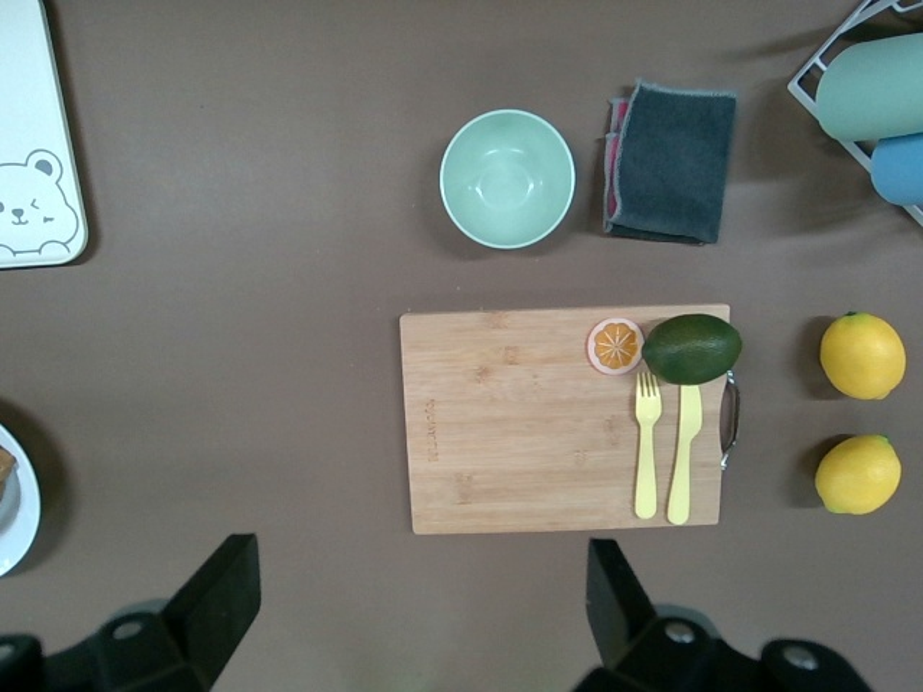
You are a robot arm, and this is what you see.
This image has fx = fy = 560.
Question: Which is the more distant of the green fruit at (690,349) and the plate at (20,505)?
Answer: Of the pair the green fruit at (690,349) and the plate at (20,505), the one farther out is the plate.

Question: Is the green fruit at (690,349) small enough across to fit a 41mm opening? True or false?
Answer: False

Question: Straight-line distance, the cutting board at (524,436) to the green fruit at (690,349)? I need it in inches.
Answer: The green fruit at (690,349) lies at a distance from the cutting board at (524,436) of about 7.2in.

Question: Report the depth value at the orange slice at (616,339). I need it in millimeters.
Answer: The distance from the camera to the orange slice at (616,339) is 552mm.

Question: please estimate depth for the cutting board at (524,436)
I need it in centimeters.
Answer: The z-distance from the camera to the cutting board at (524,436) is 57.7cm.

